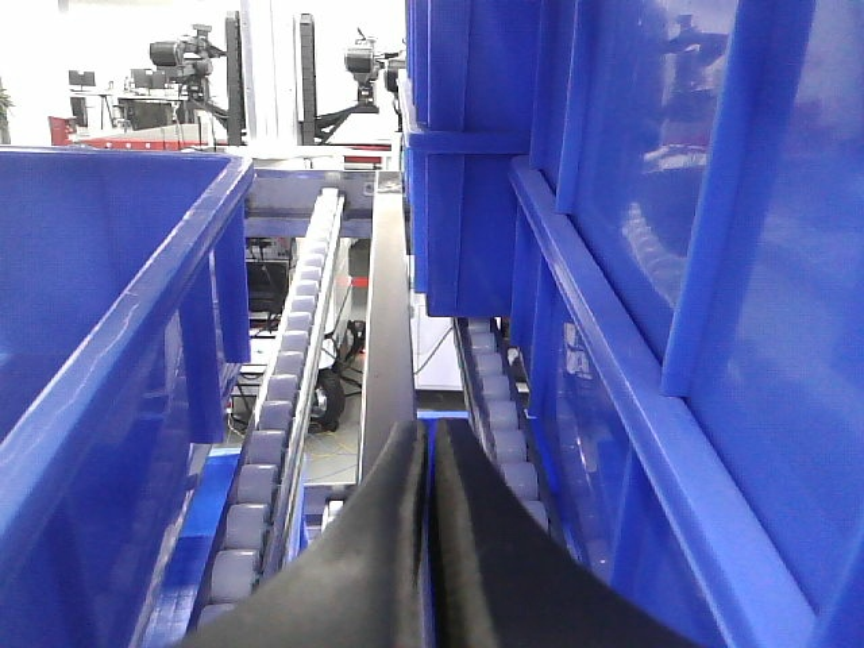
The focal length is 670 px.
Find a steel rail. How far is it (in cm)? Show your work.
Position in the image: (388, 351)
Edge pixels: (366, 335), (410, 337)
Size in pixels = sqrt((410 - 366)**2 + (337 - 335)**2) = 44 px
Actual size ~ 3.9 cm
Distance from the camera = focal length * actual size / size in pixels = 670 * 3.9 / 44 = 59.4 cm
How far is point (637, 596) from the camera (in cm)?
27.4
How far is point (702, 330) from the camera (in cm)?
22.7
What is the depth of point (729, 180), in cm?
20.6
